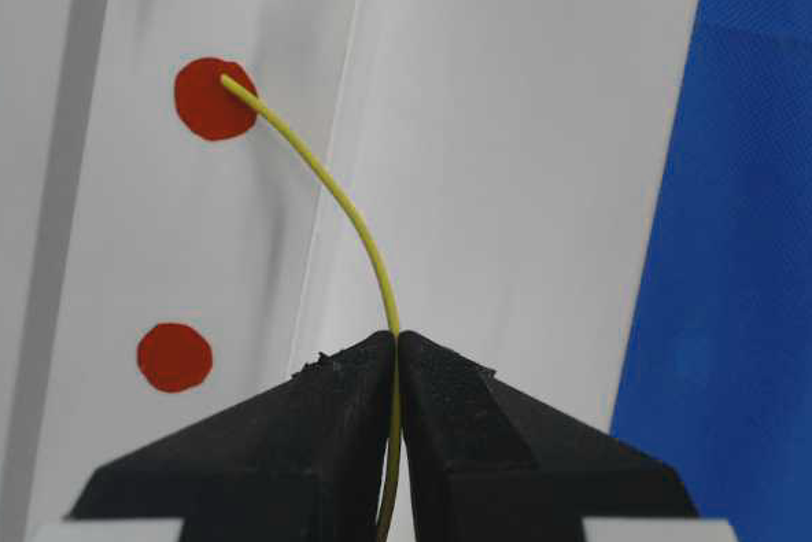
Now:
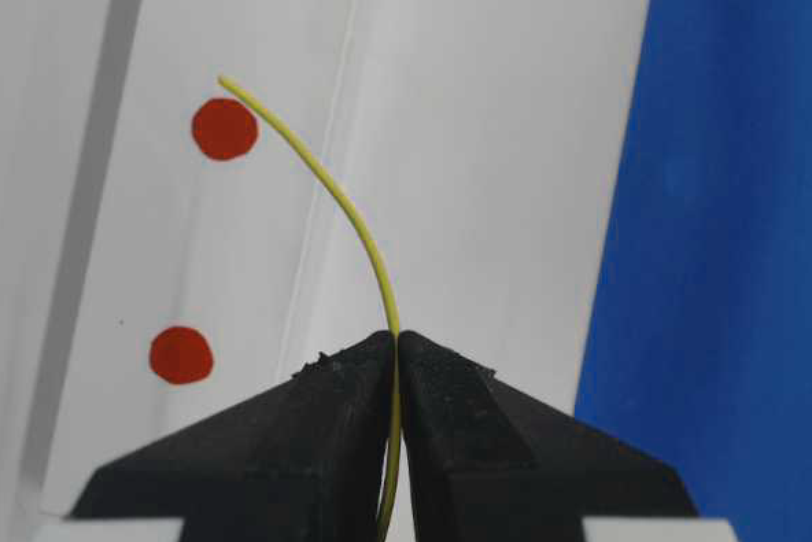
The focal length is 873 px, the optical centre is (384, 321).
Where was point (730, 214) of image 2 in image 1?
[750, 398]
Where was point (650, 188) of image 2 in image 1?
[662, 372]
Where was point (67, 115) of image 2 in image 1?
[1, 317]
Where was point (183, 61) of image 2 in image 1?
[124, 281]
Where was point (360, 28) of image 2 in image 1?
[331, 205]
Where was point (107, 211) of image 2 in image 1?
[47, 450]
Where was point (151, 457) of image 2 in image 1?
on the gripper
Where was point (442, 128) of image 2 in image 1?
[427, 314]
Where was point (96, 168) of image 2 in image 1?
[37, 375]
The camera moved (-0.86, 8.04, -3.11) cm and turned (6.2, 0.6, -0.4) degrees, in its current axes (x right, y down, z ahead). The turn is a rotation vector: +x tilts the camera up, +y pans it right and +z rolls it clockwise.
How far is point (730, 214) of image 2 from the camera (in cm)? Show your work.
Same point in image 1: (750, 398)
Lens distortion: small
Without the rotation = (750, 398) rotated by (-6.2, -0.6, 0.4) degrees = (744, 497)
Shift in y = 497 - 214 = 283 px
Pixels from centre = 497 - 321 = 176 px
Depth = (focal length · move down - pixels from centre · move ahead) / shift = (873 · 8.04 - 176 · (-3.11)) / 283 = (7018.92 - (-547.36)) / 283 = 7566.28 / 283 = 26.7 cm
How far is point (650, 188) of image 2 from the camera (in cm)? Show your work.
Same point in image 1: (662, 372)
Lens distortion: small
Without the rotation = (662, 372) rotated by (-6.2, -0.6, 0.4) degrees = (655, 469)
Shift in y = 469 - 188 = 281 px
Pixels from centre = 469 - 321 = 148 px
Depth = (focal length · move down - pixels from centre · move ahead) / shift = (873 · 8.04 - 148 · (-3.11)) / 281 = (7018.92 - (-460.28)) / 281 = 7479.2 / 281 = 26.6 cm
